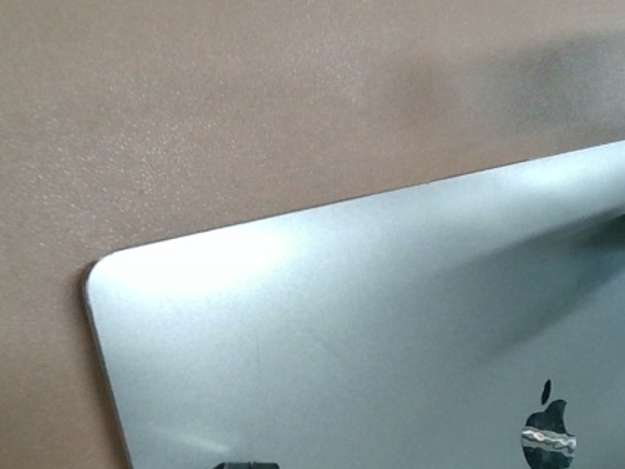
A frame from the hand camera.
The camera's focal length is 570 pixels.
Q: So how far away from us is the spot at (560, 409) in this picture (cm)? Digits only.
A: 23.8
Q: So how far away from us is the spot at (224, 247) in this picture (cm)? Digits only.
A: 16.4
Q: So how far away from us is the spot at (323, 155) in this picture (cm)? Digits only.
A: 19.1
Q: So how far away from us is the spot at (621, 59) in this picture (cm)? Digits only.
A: 29.0
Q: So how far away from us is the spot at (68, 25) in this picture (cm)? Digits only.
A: 15.2
